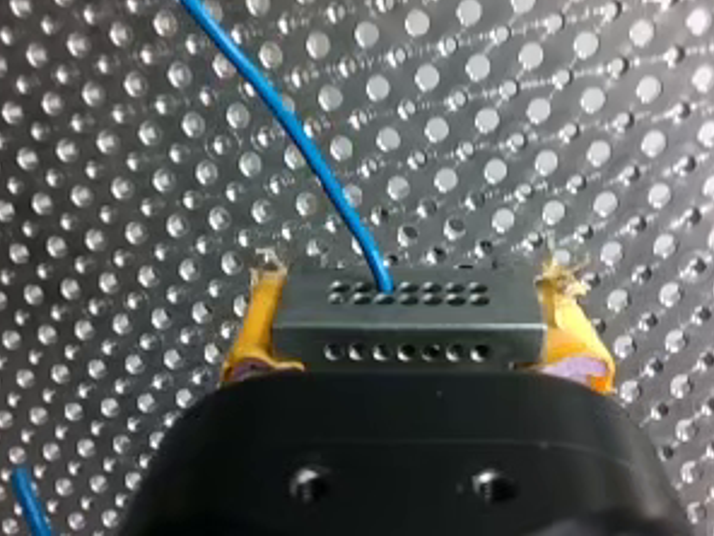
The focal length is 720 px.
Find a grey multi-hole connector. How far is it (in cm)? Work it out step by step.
Position in the image: (459, 317)
Edges: (276, 318), (541, 318)
Size in pixels = 541 - 276 = 265 px
Physical size ~ 4.2 cm
Depth = focal length * physical size / size in pixels = 720 * 4.2 / 265 = 11.4 cm
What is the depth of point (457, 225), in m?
0.293
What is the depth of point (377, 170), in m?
0.293
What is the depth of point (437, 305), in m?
0.117
